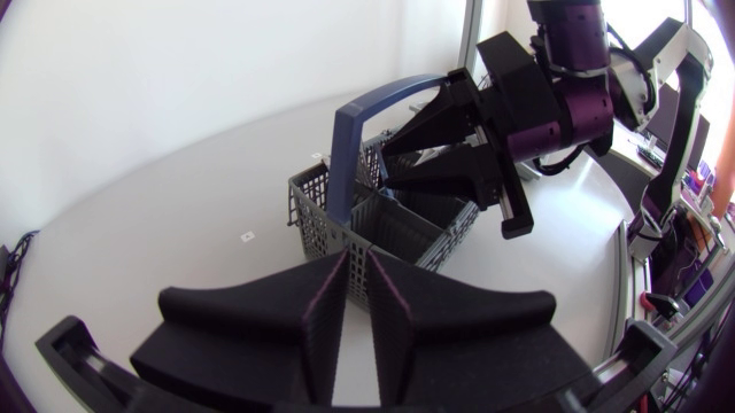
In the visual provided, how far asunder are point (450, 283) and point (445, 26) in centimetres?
137.8

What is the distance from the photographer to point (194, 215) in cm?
36.4

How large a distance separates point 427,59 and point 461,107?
3.579 feet

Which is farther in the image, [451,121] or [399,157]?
[399,157]

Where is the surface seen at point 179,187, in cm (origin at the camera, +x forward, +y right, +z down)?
(41.8, -33.9, 0.0)

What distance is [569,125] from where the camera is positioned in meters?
0.140

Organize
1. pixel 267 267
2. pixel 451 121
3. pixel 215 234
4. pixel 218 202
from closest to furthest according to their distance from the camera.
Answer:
1. pixel 451 121
2. pixel 267 267
3. pixel 215 234
4. pixel 218 202

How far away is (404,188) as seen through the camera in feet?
0.659

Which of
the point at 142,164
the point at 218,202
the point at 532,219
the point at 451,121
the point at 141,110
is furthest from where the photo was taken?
the point at 142,164

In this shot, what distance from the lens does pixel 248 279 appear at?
0.285 metres

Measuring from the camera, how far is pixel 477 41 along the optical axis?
2.735ft

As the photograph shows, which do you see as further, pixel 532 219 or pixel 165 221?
pixel 165 221

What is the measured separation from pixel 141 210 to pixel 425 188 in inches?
18.96

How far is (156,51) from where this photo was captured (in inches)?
15.25

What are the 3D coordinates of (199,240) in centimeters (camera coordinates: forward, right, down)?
(32.6, -23.0, 7.7)

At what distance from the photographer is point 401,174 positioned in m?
0.200

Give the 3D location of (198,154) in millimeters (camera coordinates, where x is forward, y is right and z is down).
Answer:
(516, -363, -76)

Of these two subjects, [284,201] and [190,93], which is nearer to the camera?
[284,201]

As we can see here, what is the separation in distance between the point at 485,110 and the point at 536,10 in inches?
3.56

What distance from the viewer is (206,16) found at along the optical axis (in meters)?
0.431

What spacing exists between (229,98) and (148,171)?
10.83 inches

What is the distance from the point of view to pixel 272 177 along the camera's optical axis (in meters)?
0.455

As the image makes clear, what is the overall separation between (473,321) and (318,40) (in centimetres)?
80.8
